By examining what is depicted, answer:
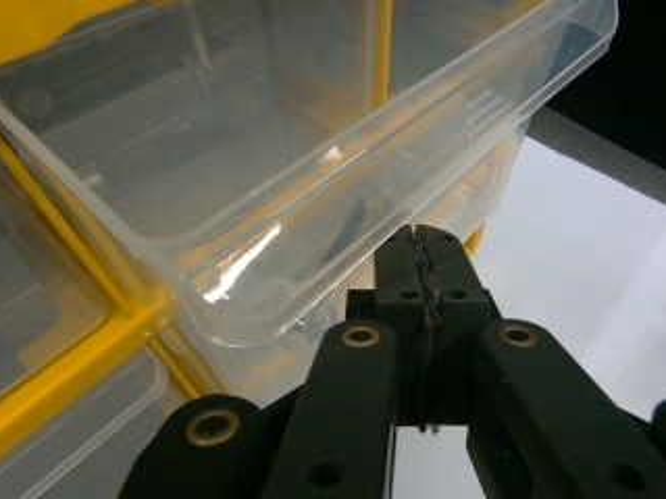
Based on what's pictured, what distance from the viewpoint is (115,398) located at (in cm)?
14.6

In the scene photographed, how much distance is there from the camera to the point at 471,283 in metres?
0.088

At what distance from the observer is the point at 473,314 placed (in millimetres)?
82

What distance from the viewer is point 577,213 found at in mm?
441

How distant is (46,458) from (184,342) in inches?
1.88

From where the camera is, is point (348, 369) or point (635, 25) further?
point (635, 25)

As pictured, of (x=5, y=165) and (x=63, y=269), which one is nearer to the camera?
(x=5, y=165)

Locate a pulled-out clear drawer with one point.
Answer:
(273, 156)

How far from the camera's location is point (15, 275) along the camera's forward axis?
4.51 inches

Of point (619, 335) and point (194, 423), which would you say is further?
point (619, 335)

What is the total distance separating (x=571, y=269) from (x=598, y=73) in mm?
1122

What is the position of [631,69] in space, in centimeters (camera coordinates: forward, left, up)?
(115.5, -81.0, 48.9)

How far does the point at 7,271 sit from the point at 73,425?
0.055m

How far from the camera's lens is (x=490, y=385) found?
0.225 ft

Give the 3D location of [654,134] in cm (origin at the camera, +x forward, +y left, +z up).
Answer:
(120.4, -91.3, 32.9)

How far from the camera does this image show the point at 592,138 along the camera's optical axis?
1.358 meters

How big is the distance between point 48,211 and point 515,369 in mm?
104

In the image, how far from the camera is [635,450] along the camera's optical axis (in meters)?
0.049
